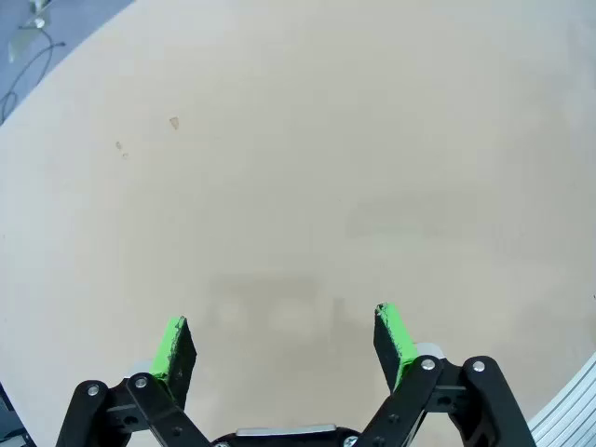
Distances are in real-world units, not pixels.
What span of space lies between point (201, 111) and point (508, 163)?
266 millimetres

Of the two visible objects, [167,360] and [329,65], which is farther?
[329,65]

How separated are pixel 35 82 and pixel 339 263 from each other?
220.9 centimetres

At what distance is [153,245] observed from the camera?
259 mm

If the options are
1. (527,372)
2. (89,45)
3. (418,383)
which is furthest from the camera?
(89,45)

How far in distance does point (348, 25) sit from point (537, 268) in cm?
27.0

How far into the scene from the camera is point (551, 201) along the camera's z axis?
0.237 m

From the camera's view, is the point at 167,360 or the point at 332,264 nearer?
the point at 167,360

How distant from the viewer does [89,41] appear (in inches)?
11.26

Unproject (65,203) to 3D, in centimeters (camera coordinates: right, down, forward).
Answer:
(-23.3, -3.6, 26.9)

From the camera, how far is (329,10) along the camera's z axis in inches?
10.44

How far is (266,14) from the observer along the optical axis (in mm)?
271

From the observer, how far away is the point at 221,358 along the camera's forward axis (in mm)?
247

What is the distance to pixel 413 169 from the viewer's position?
0.248 meters

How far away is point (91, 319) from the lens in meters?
0.257

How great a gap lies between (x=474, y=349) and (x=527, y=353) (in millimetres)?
54

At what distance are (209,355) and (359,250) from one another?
14.2 cm

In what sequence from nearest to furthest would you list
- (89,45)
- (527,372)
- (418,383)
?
1. (418,383)
2. (527,372)
3. (89,45)

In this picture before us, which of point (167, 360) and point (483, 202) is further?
point (483, 202)

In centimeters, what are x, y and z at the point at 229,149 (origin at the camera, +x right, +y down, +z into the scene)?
(-6.1, -7.3, 26.1)

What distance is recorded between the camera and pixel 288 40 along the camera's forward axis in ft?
0.874

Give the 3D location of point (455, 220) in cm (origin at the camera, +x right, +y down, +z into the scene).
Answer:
(11.7, -1.5, 24.2)

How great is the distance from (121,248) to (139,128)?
0.109 m
